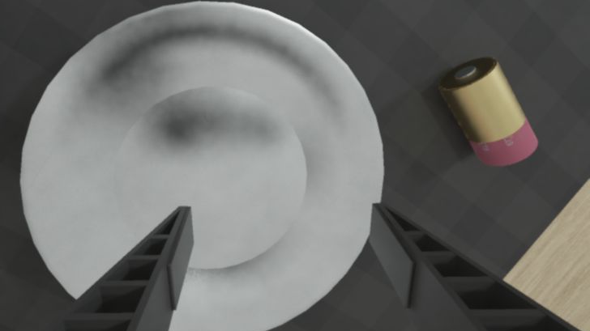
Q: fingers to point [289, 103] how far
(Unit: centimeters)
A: Close to 8.9 cm.
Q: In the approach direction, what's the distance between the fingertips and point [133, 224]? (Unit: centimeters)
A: Around 6.3 cm to go.
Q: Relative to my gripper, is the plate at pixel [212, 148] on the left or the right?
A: Left!
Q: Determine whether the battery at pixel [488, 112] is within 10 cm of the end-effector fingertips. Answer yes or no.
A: no
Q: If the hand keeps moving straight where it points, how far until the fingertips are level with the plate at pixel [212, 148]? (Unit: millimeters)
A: About 75 mm, forward only.
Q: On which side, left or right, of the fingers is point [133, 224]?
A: left
